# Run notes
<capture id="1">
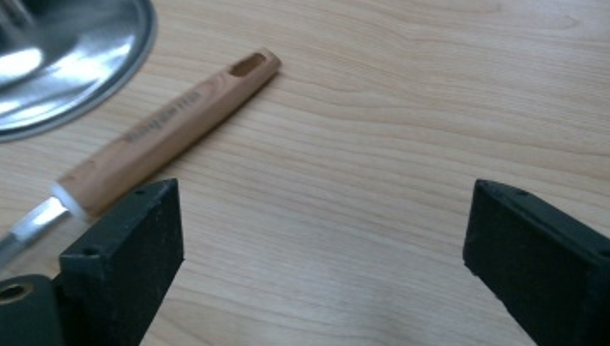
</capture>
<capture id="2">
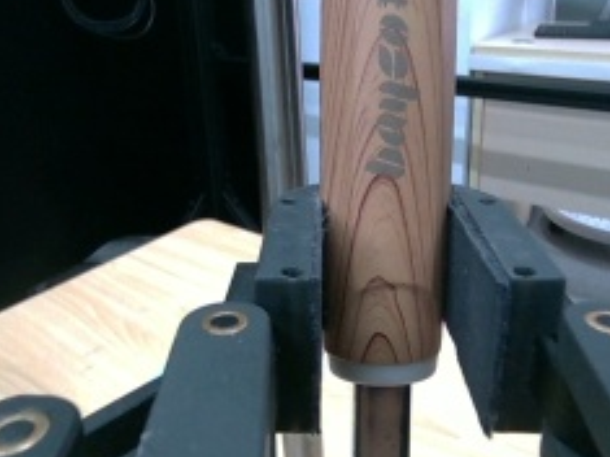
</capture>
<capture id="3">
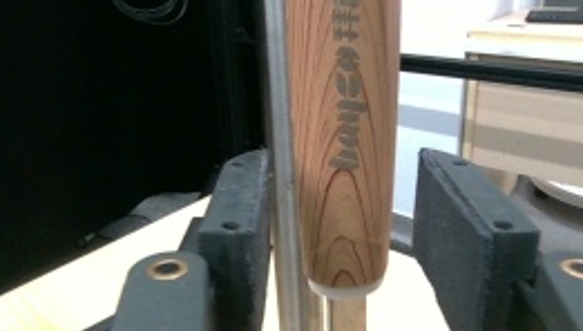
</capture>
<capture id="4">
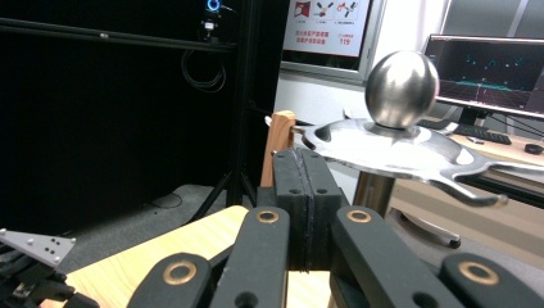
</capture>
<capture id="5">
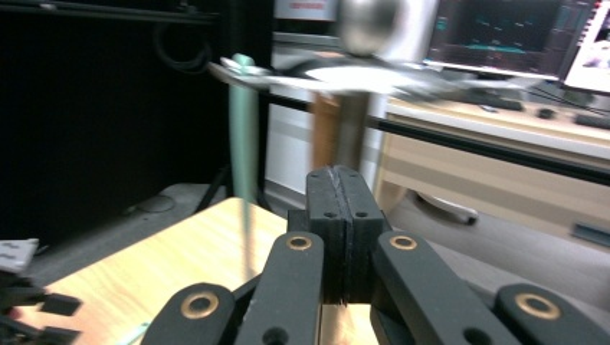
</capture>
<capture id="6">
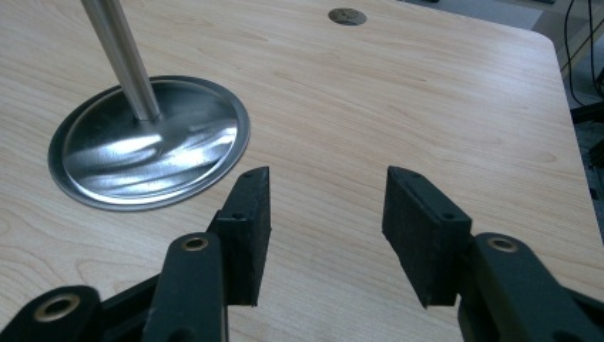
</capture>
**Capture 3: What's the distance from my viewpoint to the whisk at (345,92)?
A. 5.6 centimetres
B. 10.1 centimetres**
B

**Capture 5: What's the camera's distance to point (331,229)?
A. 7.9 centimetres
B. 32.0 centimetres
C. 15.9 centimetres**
A

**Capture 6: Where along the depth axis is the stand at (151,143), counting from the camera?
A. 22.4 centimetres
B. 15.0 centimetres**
A

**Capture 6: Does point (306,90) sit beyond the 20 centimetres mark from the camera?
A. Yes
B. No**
A

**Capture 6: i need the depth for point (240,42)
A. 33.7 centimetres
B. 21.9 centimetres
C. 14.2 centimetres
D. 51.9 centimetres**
A

